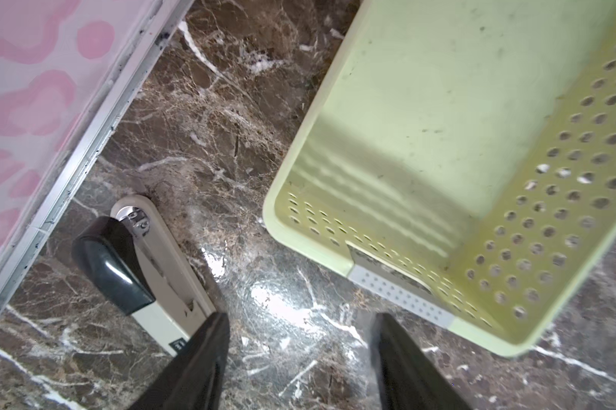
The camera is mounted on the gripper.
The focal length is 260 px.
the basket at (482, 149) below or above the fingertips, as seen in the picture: above
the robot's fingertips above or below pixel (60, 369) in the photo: above
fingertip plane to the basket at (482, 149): 6 inches
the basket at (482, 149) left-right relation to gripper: right
